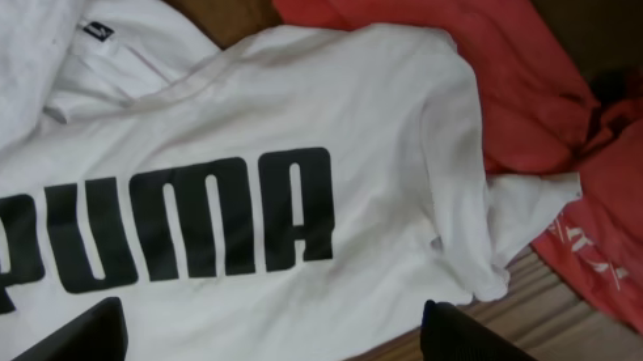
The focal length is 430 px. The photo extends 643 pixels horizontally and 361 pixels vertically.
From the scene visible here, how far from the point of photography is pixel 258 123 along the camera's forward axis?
0.920ft

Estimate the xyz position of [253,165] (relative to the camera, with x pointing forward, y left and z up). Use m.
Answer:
(0.284, 0.046, 0.010)

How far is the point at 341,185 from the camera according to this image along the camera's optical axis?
0.294 metres

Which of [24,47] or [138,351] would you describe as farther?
[138,351]

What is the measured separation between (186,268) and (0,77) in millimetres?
177

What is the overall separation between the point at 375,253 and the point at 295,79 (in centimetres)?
13.1

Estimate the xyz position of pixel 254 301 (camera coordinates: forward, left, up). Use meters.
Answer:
(0.304, 0.048, -0.086)

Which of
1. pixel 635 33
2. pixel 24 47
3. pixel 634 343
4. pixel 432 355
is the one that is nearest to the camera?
pixel 432 355

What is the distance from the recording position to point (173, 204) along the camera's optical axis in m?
0.279

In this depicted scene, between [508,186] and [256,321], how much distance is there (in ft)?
0.661

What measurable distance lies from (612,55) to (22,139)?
1.401 ft

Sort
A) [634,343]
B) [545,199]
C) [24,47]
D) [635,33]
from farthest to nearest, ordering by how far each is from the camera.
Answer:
[634,343] > [635,33] > [545,199] > [24,47]

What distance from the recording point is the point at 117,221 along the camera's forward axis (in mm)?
274

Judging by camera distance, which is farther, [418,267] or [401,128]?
[418,267]

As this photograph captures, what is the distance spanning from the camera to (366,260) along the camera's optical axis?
0.994 feet

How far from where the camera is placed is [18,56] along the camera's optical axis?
0.260 m

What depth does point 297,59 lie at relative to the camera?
0.277 metres

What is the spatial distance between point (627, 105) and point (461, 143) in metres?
0.135

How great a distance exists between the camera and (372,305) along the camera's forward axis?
0.312 meters

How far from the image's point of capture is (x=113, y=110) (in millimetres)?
289

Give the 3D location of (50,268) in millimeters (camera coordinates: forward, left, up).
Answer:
(270, 181, -60)

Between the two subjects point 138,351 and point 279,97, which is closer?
point 279,97

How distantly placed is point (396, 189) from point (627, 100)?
0.177m
